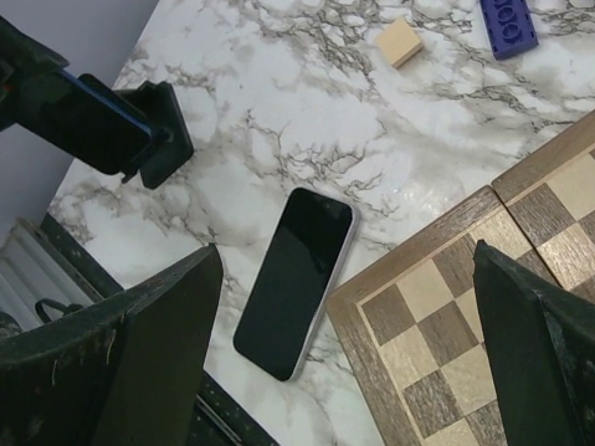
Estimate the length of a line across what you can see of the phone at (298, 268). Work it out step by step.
Real size: about 14.2 cm
Edge pixels: (261, 367), (326, 198)
Size in pixels = sqrt((326 - 261)^2 + (367 - 198)^2) = 181 px
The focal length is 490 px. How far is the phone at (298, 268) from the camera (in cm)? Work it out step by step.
Distance = focal length * real size / size in pixels = 490 * 14.2 / 181 = 38.4 cm
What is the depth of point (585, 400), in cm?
7.0
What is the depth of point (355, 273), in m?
0.372
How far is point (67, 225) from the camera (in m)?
0.578
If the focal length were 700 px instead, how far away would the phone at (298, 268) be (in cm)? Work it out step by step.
Distance = focal length * real size / size in pixels = 700 * 14.2 / 181 = 54.9 cm
